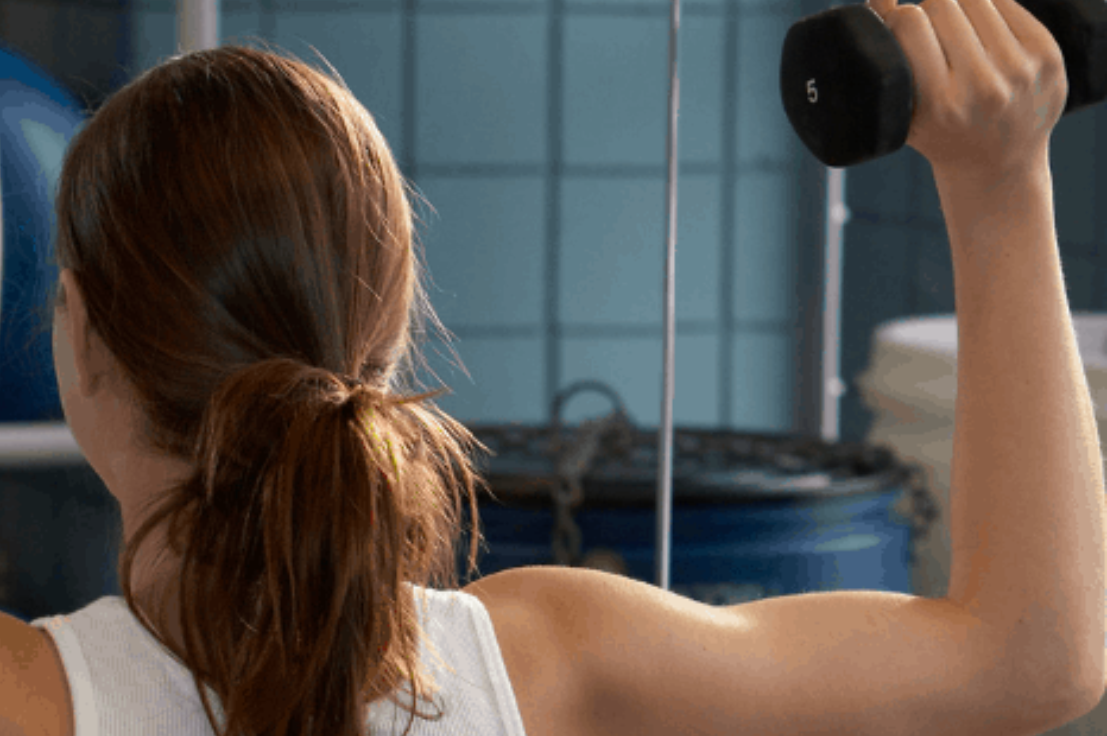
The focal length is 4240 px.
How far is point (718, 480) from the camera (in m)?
3.48
